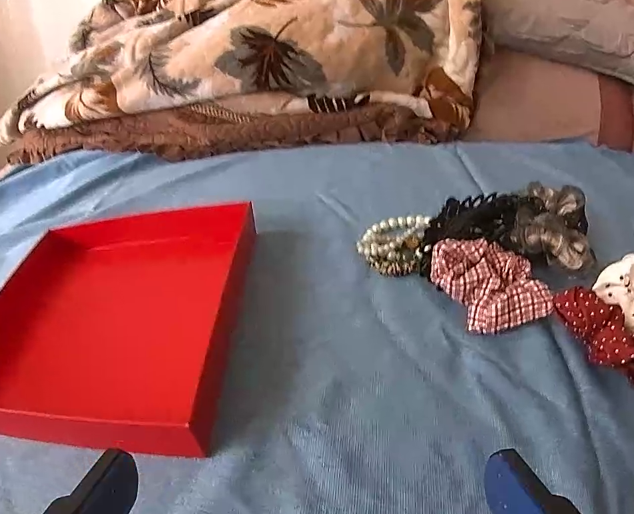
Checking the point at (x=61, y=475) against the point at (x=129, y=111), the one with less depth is the point at (x=61, y=475).
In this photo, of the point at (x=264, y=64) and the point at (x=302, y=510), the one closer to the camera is the point at (x=302, y=510).
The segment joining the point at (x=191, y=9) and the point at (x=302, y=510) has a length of 74.2cm.
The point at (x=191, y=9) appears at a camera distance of 60.2cm.
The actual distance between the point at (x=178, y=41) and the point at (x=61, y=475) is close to 60.1cm.
